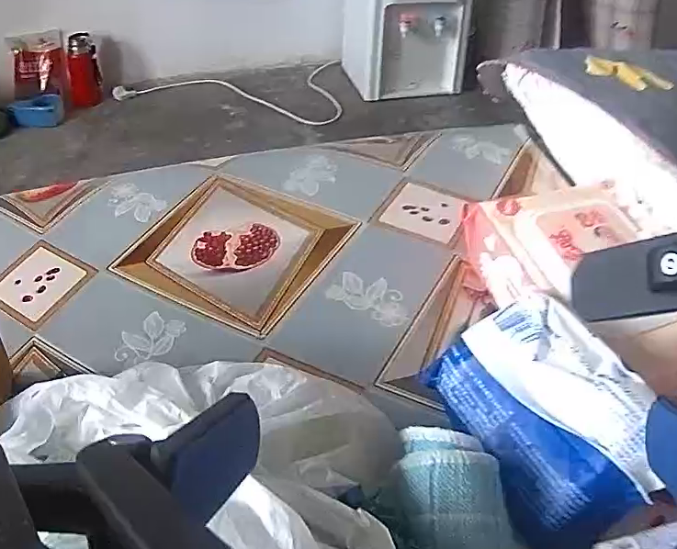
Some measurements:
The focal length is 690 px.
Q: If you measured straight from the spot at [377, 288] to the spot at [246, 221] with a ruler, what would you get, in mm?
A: roughly 119 millimeters
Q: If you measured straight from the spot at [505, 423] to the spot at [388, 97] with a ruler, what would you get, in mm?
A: roughly 1536 millimeters
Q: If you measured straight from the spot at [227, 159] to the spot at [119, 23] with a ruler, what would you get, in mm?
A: roughly 1420 millimeters
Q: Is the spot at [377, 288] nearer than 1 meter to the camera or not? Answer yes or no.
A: Yes.
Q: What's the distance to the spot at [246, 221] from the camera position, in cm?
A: About 50.6 centimeters.
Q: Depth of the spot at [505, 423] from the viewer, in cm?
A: The camera is 30.5 centimeters from the spot at [505, 423].
